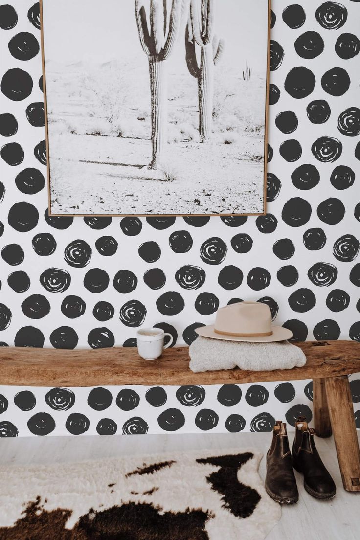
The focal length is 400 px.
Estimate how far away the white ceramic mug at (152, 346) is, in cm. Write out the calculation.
Endpoints: (136, 341), (172, 341)
Actual size ~ 15.5 cm
Apparent size = 172 - 136 = 36 px
Distance = focal length * actual size / apparent size = 400 * 15.5 / 36 = 172.2 cm
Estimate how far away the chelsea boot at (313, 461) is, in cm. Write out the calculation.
Endpoints: (297, 420), (330, 499)
Actual size ~ 35.6 cm
Apparent size = sqrt((330 - 297)**2 + (499 - 420)**2) = 86 px
Distance = focal length * actual size / apparent size = 400 * 35.6 / 86 = 165.6 cm
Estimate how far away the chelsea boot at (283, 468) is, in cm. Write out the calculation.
Endpoints: (276, 421), (291, 504)
Actual size ~ 34.0 cm
Apparent size = sqrt((291 - 276)**2 + (504 - 421)**2) = 84 px
Distance = focal length * actual size / apparent size = 400 * 34.0 / 84 = 161.9 cm
